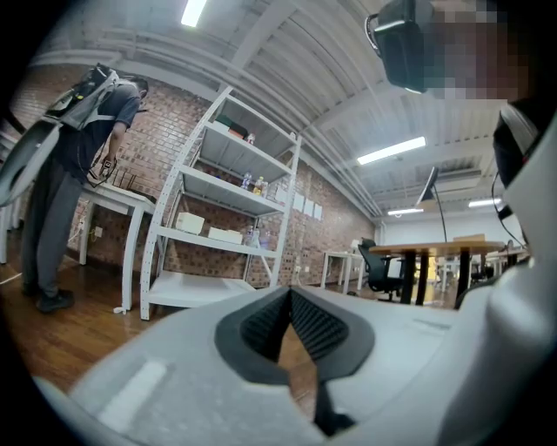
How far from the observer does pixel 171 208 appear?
1.078 meters

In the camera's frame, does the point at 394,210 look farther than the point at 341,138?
Yes

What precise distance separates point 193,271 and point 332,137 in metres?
3.003

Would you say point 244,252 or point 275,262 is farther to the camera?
point 275,262

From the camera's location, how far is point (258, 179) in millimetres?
1555

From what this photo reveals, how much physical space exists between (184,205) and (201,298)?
37.06 inches

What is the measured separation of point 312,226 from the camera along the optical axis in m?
2.316

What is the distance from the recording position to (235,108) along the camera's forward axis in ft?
3.342

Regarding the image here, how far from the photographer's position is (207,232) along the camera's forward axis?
1.304 m

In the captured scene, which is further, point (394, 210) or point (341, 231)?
point (394, 210)

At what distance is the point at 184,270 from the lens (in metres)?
1.111

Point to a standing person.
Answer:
(70, 173)

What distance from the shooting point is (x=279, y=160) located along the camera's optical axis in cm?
201.5

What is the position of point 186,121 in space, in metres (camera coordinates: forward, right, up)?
(1.148, -1.148, 1.206)

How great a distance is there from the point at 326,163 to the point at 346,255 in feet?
6.077

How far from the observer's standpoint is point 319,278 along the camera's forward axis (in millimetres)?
2356

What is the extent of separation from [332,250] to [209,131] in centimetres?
281.4

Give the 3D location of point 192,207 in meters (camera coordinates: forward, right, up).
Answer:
(1.229, -0.940, 0.142)
